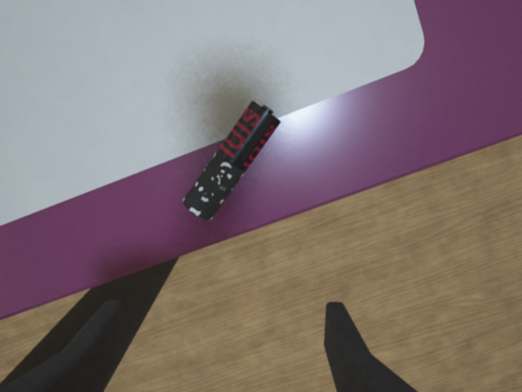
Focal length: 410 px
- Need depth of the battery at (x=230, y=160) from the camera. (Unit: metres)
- Approximately 0.160 m.
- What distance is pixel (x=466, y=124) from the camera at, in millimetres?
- Roughly 171 mm from the viewpoint.
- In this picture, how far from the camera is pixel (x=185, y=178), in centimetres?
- 17.7 cm.
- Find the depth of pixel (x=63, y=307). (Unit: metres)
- It's roughly 1.137 m from the lens.
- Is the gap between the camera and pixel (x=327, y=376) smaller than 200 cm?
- yep
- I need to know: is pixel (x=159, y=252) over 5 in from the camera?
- yep
